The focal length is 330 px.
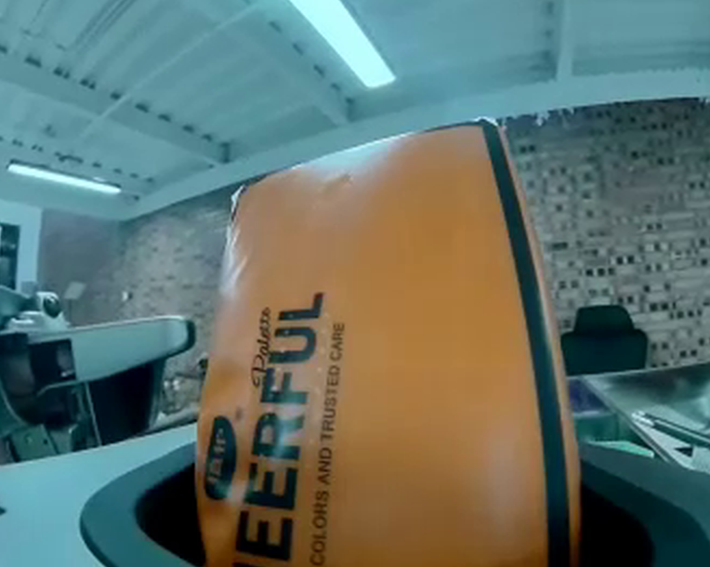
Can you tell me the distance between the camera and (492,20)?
96.96 inches

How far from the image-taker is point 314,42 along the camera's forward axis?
2.957 m

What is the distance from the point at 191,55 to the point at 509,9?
10.820 ft

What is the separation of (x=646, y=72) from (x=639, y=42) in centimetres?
36.7

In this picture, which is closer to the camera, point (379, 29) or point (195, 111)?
point (379, 29)

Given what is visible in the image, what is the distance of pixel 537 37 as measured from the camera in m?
2.567

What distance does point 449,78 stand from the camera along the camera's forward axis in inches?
131.77

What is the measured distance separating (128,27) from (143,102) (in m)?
1.302

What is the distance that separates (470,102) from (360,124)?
4.610 feet

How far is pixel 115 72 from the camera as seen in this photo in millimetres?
3035

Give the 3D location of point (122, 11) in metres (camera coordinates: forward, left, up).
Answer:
(2.250, 2.304, 2.606)

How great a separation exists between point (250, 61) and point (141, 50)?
1239mm

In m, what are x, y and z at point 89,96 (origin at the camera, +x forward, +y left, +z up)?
(3.259, 3.471, 2.389)

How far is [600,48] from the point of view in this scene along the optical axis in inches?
95.02

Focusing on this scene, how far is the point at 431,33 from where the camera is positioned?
106.85 inches

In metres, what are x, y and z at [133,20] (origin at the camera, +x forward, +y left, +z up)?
(2.383, 2.249, 2.586)

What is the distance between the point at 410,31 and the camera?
2.713 metres

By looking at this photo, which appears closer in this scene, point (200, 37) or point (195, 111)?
point (200, 37)

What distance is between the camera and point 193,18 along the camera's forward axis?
248.3 cm

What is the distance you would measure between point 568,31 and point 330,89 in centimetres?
266.0
